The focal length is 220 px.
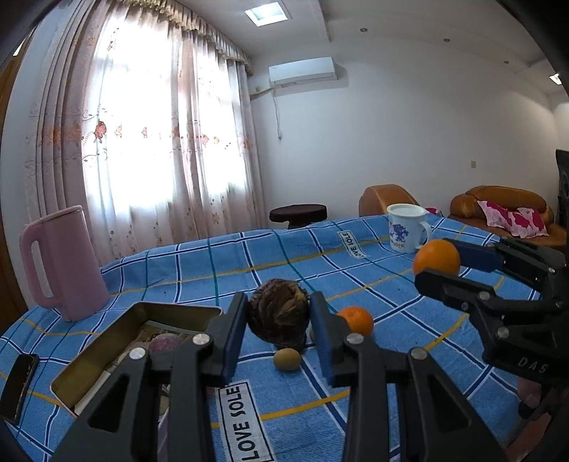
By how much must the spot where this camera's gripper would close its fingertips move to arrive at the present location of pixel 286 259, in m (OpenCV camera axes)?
(0.017, 0.000, 0.328)

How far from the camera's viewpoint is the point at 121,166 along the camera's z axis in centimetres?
89.2

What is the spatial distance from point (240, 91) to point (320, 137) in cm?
111.0

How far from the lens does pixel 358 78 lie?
1.945m

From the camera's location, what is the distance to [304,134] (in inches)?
93.24

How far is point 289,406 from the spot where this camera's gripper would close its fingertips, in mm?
109

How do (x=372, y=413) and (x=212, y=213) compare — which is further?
(x=212, y=213)

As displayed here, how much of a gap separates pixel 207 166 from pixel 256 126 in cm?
121.7

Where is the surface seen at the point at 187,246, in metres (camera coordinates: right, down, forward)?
(-0.206, 0.009, 0.465)

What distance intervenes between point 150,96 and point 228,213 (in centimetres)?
124.2

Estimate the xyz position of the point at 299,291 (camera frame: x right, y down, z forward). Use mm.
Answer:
(11, 26, 115)

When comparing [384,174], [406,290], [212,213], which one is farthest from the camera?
[384,174]

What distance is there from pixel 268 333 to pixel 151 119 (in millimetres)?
1465

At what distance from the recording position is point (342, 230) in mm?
504

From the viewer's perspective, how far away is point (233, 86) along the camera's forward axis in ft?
6.299

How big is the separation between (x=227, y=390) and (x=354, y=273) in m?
0.293

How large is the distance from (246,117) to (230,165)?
69.6cm

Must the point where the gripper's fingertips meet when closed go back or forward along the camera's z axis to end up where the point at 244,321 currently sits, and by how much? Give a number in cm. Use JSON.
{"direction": "back", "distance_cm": 2.8}

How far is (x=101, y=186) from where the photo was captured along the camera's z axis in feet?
2.567

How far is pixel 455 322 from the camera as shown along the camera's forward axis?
19.5cm

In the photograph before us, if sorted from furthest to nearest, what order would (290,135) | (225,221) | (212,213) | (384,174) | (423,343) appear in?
(290,135) → (384,174) → (225,221) → (212,213) → (423,343)

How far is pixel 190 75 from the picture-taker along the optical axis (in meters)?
1.261

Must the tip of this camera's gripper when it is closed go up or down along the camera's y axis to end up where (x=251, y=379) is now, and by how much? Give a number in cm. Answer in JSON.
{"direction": "down", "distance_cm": 10.0}

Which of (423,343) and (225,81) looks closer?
(423,343)

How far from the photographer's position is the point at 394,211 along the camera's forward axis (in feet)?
1.464

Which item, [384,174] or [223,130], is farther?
[384,174]

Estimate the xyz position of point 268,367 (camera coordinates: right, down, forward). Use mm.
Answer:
(-10, 129, 199)
